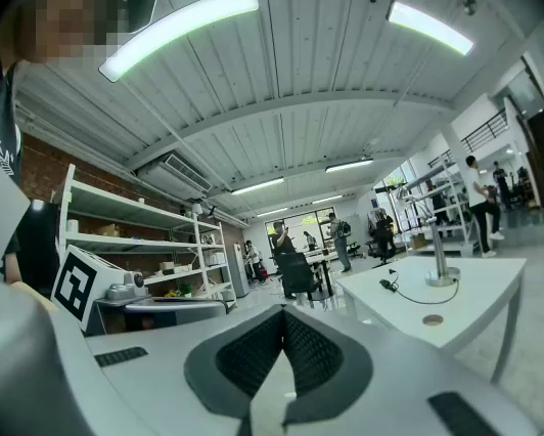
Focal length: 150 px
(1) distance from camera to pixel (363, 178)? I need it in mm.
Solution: 4713mm.
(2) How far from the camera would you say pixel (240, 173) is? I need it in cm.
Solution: 341.9cm.
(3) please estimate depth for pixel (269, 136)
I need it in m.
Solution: 2.483m.
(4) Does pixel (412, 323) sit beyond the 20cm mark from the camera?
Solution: Yes.
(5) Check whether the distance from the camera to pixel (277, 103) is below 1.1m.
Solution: No.
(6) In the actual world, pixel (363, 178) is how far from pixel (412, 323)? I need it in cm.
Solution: 549.1cm.
